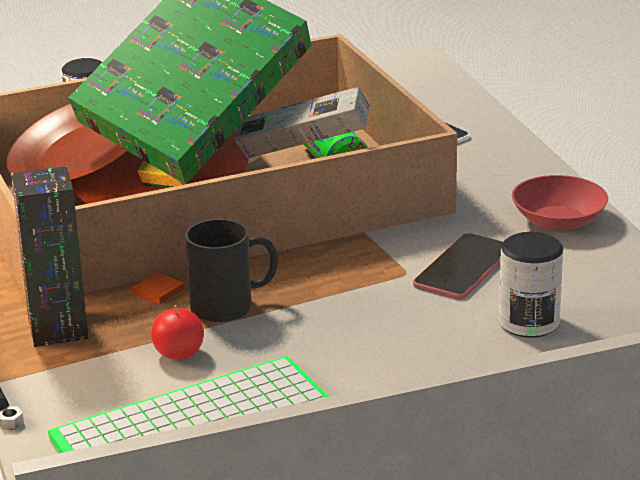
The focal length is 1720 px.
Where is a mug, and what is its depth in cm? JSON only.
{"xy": [223, 269], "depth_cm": 209.6}
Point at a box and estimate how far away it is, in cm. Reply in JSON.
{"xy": [189, 79], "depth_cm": 231.2}
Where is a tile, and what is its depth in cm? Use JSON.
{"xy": [158, 288], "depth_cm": 218.8}
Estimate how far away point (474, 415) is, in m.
1.785
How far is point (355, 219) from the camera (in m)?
2.313
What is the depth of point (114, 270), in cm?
220.3
